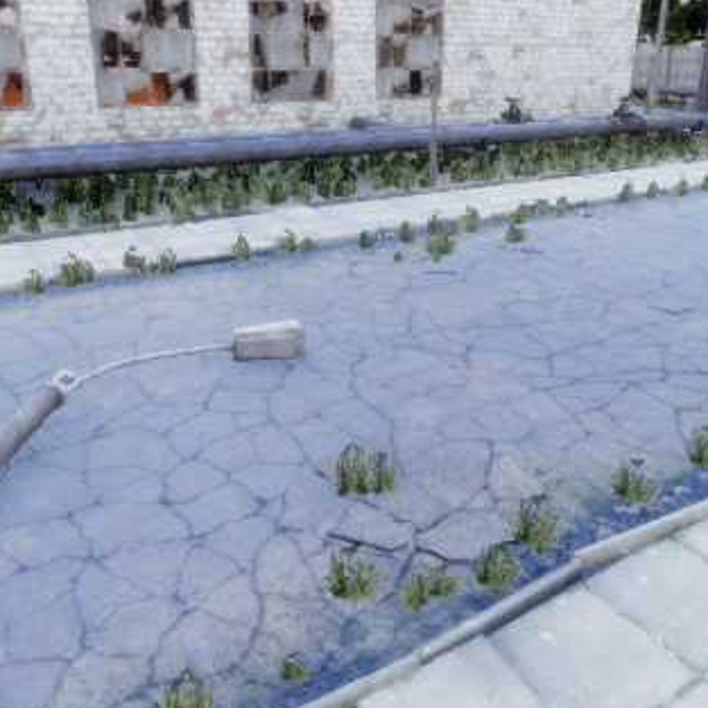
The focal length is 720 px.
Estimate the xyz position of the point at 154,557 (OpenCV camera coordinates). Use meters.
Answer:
(-1.49, 1.51, 5.74)

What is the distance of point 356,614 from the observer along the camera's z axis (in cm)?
518

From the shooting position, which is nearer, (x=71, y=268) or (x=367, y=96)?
(x=71, y=268)

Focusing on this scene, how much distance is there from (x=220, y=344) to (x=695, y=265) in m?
8.74

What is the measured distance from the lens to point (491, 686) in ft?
14.9

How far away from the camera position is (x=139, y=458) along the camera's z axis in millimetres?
7008

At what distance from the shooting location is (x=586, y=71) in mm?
28455

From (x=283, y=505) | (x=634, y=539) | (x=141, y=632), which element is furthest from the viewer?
(x=283, y=505)

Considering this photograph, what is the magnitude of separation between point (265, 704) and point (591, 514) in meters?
3.07

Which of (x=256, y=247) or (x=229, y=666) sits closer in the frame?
(x=229, y=666)

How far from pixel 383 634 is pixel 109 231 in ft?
38.2

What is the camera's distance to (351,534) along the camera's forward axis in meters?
5.87

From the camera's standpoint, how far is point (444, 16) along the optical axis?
24221 mm

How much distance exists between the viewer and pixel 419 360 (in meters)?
8.95

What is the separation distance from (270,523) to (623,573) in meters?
2.77

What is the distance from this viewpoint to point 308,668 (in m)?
4.77

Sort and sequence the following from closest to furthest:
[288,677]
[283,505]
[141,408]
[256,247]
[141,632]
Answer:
1. [288,677]
2. [141,632]
3. [283,505]
4. [141,408]
5. [256,247]

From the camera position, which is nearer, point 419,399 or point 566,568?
point 566,568

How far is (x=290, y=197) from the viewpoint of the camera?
58.0 feet

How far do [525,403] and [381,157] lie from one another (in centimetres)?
1524

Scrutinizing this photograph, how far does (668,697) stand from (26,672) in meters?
3.94

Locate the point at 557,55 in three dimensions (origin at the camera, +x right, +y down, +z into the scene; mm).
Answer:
(8122, -11927, 27362)

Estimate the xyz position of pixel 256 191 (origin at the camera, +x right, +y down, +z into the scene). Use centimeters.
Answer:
(-233, -402, 1743)
